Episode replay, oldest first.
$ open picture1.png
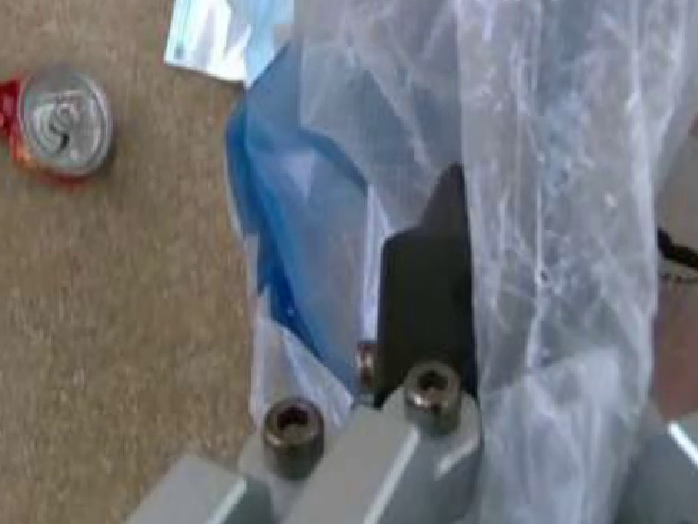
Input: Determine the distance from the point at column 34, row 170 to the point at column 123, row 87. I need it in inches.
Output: 3.1
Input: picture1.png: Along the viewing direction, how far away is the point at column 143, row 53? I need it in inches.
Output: 19.7
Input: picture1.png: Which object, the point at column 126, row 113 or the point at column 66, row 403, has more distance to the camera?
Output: point at column 126, row 113
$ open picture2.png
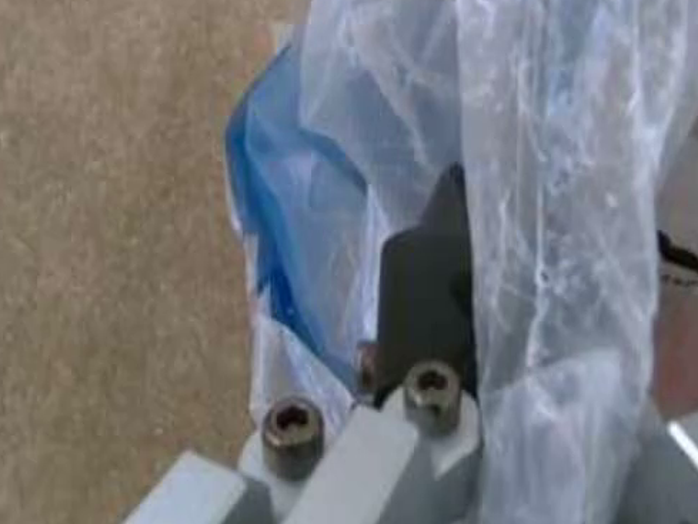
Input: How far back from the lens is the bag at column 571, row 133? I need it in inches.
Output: 3.9
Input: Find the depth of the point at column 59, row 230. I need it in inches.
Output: 17.7
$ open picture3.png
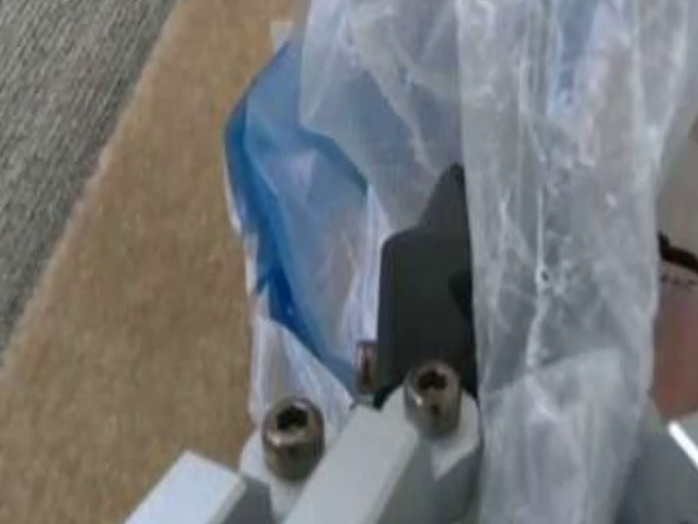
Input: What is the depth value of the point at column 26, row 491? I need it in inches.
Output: 14.8
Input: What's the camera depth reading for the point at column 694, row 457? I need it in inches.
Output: 3.3
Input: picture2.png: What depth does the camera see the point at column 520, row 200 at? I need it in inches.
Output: 4.0
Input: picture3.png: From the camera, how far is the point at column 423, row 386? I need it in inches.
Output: 3.9
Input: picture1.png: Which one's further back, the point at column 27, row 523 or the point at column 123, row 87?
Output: point at column 123, row 87
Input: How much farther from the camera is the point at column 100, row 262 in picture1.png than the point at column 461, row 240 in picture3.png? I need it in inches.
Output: 12.9
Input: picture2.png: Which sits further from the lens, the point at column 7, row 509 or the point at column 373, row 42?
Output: point at column 7, row 509
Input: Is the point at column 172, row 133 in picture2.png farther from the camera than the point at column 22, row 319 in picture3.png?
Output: yes
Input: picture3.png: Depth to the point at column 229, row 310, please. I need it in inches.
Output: 16.8
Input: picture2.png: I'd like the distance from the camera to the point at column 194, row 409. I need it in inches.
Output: 17.0
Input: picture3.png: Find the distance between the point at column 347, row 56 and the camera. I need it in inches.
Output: 6.4
